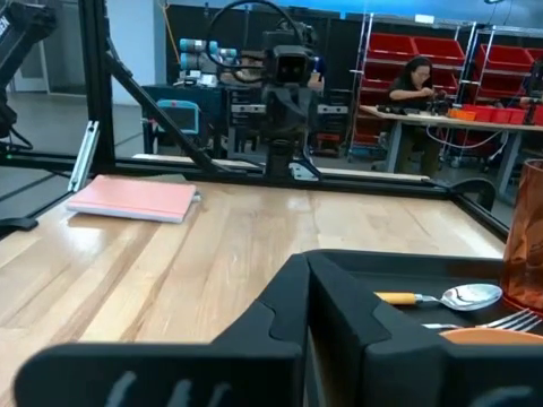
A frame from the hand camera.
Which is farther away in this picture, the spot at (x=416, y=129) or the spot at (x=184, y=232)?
The spot at (x=416, y=129)
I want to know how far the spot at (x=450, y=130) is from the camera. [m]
3.53 m
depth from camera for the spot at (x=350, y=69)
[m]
3.77 m
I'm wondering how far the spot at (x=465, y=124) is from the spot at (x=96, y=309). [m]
3.39 m
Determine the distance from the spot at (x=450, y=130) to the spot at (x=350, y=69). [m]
1.16 m
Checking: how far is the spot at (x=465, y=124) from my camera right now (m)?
3.11 m
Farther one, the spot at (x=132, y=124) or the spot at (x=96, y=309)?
The spot at (x=132, y=124)
